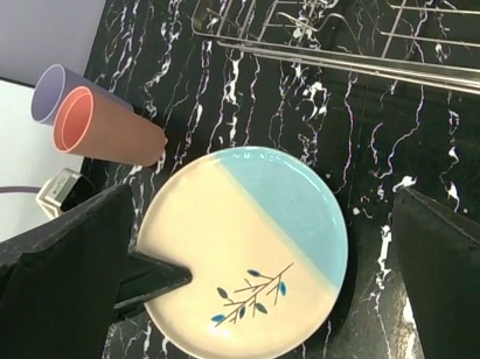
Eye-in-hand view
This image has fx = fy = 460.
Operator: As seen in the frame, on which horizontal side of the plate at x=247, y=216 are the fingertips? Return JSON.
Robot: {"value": "right"}
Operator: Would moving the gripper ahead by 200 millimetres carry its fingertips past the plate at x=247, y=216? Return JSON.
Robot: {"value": true}
